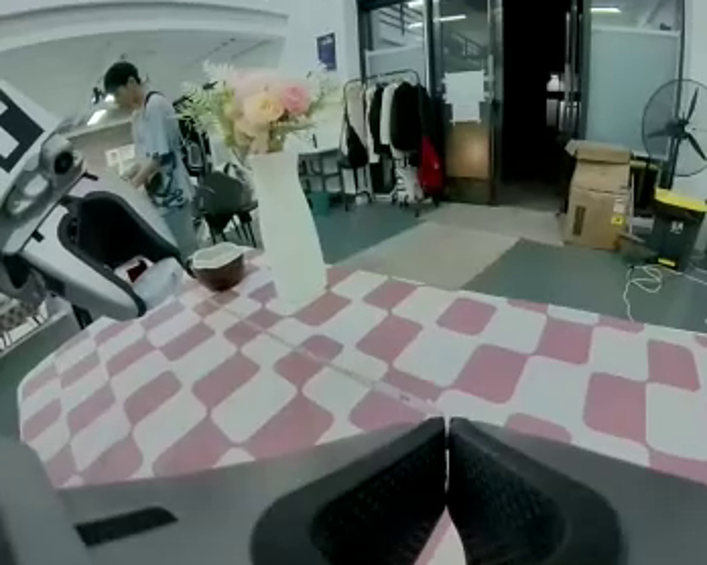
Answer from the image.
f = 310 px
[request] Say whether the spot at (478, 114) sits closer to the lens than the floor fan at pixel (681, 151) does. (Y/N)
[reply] N
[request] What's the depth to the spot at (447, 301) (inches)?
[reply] ~17.7 inches
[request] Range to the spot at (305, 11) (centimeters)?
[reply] ~318.4 centimeters
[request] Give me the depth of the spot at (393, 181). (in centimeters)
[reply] ~368.0 centimeters
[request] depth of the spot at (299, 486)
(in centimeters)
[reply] ~6.3 centimeters
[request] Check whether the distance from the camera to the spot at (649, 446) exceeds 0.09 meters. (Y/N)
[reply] Y
